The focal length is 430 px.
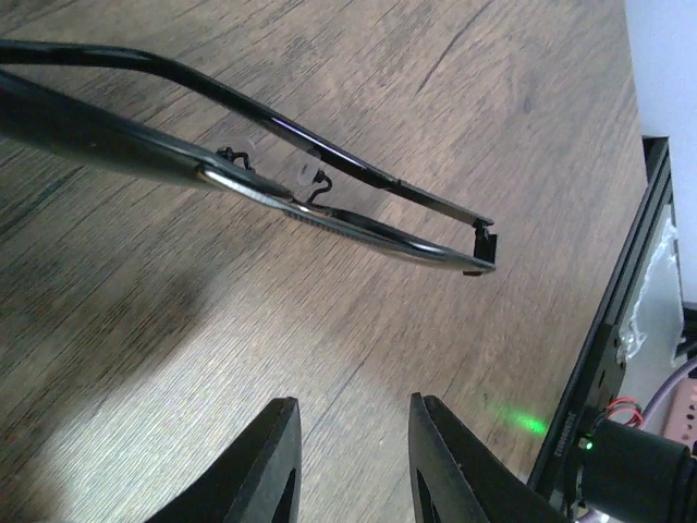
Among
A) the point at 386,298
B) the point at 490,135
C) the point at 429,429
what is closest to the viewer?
the point at 429,429

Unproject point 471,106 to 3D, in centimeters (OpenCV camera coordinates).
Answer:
(5.2, -7.0, 18.8)

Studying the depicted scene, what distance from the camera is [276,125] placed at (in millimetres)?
83

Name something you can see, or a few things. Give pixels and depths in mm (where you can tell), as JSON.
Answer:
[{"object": "black thin-framed sunglasses", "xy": [327, 213]}, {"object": "black table rail", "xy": [610, 360], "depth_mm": 335}]

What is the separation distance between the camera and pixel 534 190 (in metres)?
0.24

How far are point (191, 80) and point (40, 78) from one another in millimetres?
36

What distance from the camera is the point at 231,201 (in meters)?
0.12

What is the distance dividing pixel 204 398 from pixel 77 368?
3.3 cm

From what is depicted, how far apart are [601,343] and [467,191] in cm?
21.6

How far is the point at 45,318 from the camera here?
90 millimetres

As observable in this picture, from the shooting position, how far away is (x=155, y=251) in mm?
104

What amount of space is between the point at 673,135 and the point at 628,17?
5.16 inches

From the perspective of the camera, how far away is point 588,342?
12.84 inches

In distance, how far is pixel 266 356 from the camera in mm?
129

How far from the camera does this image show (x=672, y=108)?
388 mm

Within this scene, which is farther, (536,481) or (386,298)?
(536,481)

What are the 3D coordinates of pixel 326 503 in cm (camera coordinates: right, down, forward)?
(-1.0, 8.7, 15.4)

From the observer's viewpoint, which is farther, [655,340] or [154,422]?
[655,340]
